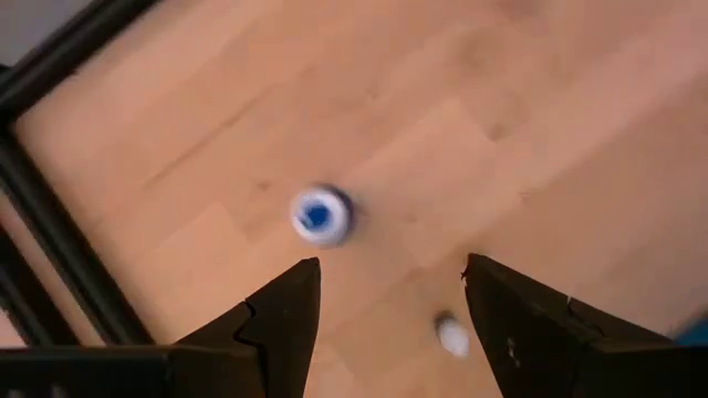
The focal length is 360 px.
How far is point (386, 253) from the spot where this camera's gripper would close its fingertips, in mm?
169

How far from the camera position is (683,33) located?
0.265 metres

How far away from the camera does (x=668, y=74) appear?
0.266m

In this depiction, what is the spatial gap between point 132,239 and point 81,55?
155 millimetres

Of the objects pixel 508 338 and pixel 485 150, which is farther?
pixel 485 150

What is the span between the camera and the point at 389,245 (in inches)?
10.90

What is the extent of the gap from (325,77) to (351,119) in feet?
0.129

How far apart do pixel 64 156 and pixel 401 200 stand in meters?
0.281

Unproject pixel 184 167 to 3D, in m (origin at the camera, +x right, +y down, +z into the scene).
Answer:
(-0.140, -0.028, 0.289)

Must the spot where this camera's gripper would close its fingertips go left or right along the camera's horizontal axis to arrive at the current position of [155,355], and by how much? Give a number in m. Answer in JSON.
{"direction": "left", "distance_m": 0.030}

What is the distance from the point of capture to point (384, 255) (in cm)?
27.7

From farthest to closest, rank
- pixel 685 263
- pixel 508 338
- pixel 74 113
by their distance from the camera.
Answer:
pixel 74 113
pixel 685 263
pixel 508 338

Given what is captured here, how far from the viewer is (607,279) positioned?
0.266m

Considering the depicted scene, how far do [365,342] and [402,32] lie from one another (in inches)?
9.57

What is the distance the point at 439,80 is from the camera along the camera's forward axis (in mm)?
277

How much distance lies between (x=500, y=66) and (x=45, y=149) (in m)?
0.376

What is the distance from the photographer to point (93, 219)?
11.53 inches

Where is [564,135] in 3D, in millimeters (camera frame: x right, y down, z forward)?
(158, -51, 270)

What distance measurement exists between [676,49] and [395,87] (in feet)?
0.692

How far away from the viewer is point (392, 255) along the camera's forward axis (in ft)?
0.908

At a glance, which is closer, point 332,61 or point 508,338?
point 508,338

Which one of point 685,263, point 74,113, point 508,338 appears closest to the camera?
point 508,338

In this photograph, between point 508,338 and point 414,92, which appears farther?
point 414,92

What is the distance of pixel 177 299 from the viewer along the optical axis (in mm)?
287

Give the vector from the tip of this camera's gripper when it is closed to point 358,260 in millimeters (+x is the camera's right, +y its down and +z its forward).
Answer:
(-9, 26, 169)

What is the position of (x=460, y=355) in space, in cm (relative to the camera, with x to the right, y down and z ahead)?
(7.7, 11.3, 26.4)

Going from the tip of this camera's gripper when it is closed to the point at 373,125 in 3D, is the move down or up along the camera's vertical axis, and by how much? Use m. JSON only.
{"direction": "up", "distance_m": 0.079}
